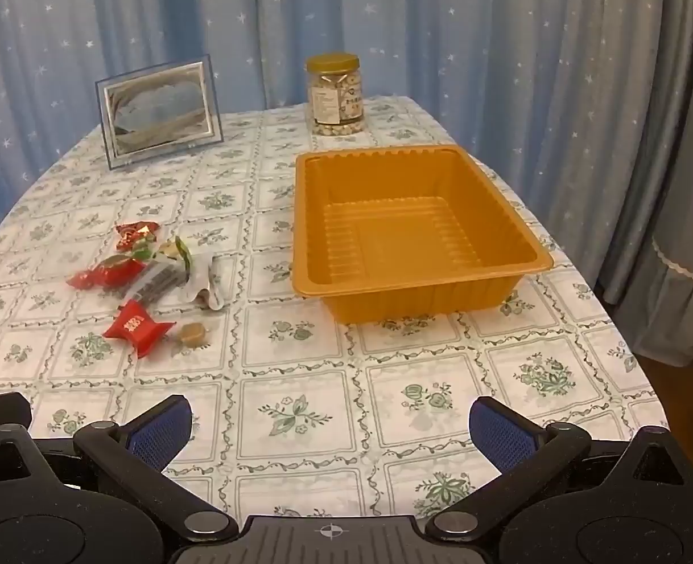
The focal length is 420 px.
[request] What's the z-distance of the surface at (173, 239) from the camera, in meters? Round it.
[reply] That's 0.50 m.
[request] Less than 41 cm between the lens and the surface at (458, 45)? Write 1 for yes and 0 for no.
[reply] 0
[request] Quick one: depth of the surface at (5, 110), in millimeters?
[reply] Roughly 778 mm.
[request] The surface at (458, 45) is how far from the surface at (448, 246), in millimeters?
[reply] Approximately 755 mm.
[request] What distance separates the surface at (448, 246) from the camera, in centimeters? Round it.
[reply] Approximately 46 cm.
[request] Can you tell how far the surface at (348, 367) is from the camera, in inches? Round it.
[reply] 13 in.
